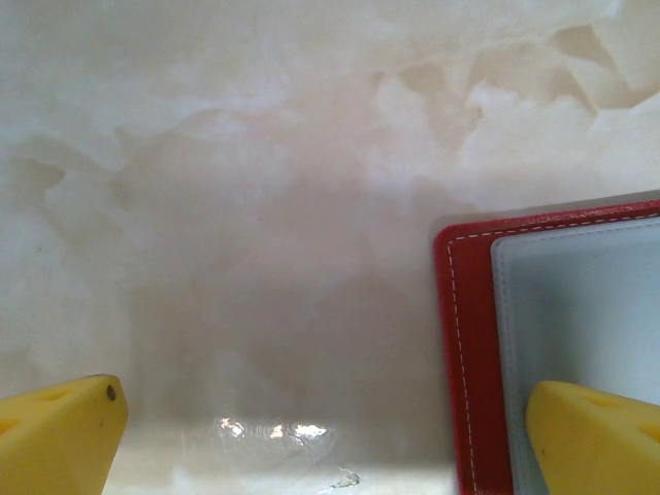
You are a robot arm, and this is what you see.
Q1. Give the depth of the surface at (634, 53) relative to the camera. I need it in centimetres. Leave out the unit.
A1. 9.3

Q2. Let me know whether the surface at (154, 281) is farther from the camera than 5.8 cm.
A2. yes

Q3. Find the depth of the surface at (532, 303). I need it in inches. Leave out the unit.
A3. 3.8

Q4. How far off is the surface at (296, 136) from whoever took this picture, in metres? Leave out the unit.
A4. 0.097

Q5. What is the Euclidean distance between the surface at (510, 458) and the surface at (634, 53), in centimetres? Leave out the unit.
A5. 10.1

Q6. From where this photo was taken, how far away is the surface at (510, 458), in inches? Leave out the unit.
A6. 3.9

